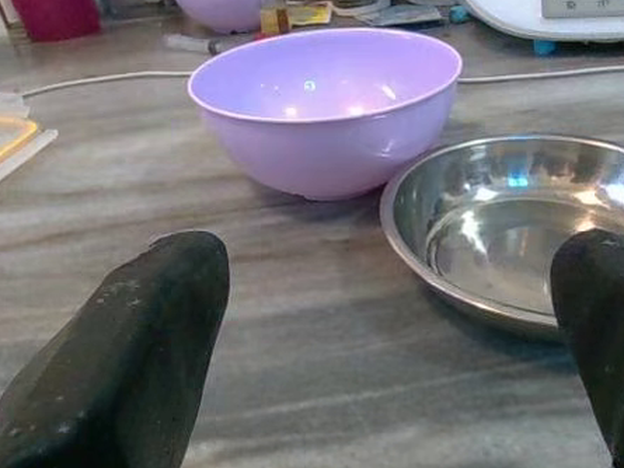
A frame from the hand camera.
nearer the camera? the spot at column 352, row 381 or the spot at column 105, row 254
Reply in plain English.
the spot at column 352, row 381
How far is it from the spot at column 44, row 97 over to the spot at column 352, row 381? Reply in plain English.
Best guess: 15.9 inches.
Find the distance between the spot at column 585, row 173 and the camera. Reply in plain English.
It's 10.0 inches away.
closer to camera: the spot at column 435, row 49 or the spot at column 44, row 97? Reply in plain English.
Going with the spot at column 435, row 49.
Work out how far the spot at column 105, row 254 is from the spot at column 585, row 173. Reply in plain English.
approx 9.1 inches
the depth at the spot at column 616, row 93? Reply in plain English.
Somewhere near 15.0 inches.
